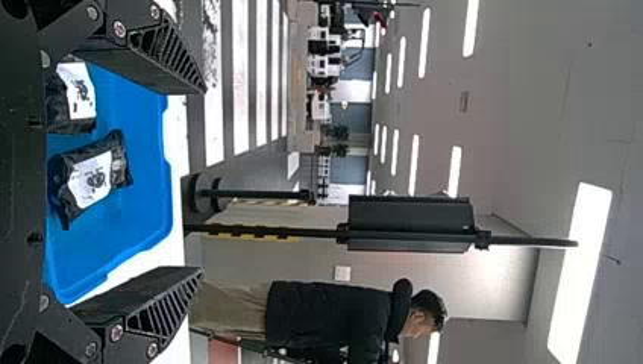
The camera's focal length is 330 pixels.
[request] Which is closer to the camera if you compare the spot at [428, 149] and the spot at [523, 34]? Answer in a sentence.
[reply] Comparing how far the spot at [428, 149] and the spot at [523, 34] are from the camera, the nearer is the spot at [523, 34].
[request] Tell me how far into the scene the spot at [526, 326] sits, measured from the camera. In feet, please. Answer in a sentence.
[reply] The camera sees the spot at [526, 326] at a depth of 8.8 ft.
[request] Range to the spot at [341, 231]? In feet, please. Answer in a sentence.
[reply] Looking through the camera, the spot at [341, 231] is about 6.0 ft away.
[request] What depth does the camera see the spot at [244, 31] at? In feet, please. Answer in a sentence.
[reply] Looking through the camera, the spot at [244, 31] is about 12.0 ft away.
[request] Camera-wise, the spot at [216, 291] or the spot at [429, 285], which is closer? Answer in a sentence.
[reply] When the spot at [216, 291] and the spot at [429, 285] are compared by distance to the camera, the closer is the spot at [216, 291].
[request] Taking depth into account, what's the distance between the spot at [428, 149] and the spot at [216, 291]? In feet, please. Answer in a sentence.
[reply] A straight line from the spot at [428, 149] to the spot at [216, 291] would be 16.1 ft long.
[request] The spot at [523, 34] to the spot at [244, 31], how far? In feet, please. Answer in a sentence.
[reply] The Euclidean distance from the spot at [523, 34] to the spot at [244, 31] measures 9.2 ft.
